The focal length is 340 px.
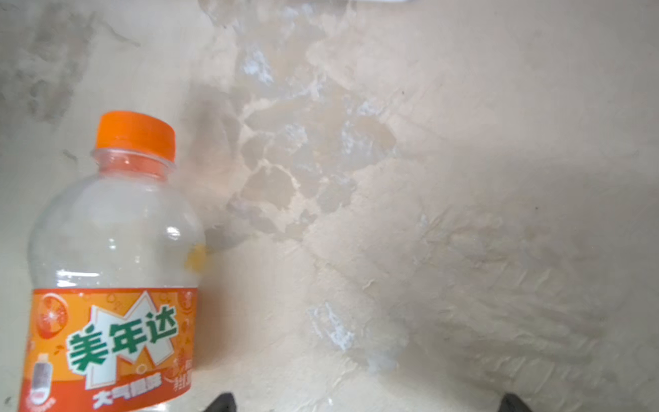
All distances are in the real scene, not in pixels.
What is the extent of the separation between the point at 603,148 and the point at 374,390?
12.3cm

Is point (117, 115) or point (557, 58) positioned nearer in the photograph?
point (557, 58)

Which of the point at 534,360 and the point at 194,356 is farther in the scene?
the point at 194,356

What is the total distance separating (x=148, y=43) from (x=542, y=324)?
0.259 meters

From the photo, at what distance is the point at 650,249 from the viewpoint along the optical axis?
0.340 feet

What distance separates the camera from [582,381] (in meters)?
0.105

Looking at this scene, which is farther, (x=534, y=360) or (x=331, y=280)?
(x=331, y=280)

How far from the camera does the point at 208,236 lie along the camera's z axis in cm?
18.5

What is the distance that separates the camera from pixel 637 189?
109mm

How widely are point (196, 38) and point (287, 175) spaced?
0.345 ft

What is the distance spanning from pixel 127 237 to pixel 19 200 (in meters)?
0.173

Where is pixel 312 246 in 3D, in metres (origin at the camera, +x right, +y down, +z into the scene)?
(-0.007, 0.018, 0.158)

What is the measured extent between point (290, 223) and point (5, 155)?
0.794ft

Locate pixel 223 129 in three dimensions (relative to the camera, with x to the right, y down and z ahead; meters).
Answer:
(-0.055, -0.037, 0.194)

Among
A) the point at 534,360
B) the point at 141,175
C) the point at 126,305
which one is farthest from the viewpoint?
the point at 141,175

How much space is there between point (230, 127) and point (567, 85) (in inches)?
6.24

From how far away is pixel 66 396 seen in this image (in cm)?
12.2

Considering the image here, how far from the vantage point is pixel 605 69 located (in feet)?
0.395

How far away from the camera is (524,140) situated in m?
0.128

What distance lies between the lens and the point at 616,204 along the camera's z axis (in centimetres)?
11.0

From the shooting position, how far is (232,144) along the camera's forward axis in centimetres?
18.9

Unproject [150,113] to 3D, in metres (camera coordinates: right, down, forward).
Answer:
(-0.104, -0.050, 0.220)

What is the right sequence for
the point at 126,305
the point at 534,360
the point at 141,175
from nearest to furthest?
the point at 534,360 < the point at 126,305 < the point at 141,175
